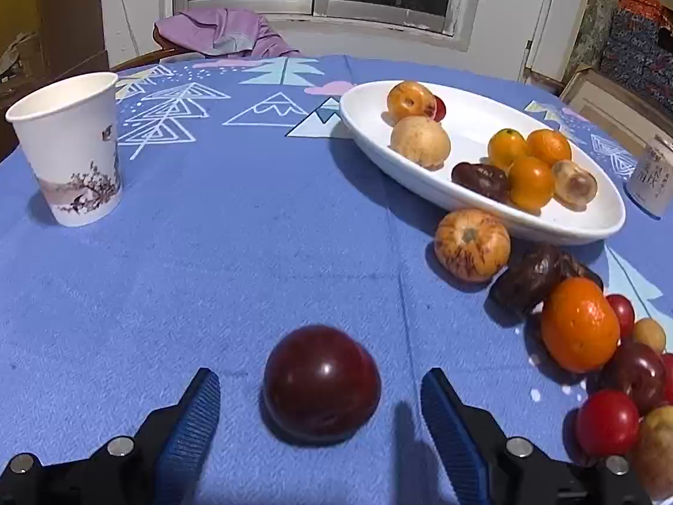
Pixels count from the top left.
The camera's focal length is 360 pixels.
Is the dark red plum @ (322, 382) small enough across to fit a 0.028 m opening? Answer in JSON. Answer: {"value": false}
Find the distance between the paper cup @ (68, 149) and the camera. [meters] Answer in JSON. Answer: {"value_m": 0.16}
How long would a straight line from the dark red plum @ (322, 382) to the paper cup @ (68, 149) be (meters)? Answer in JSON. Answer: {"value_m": 0.18}
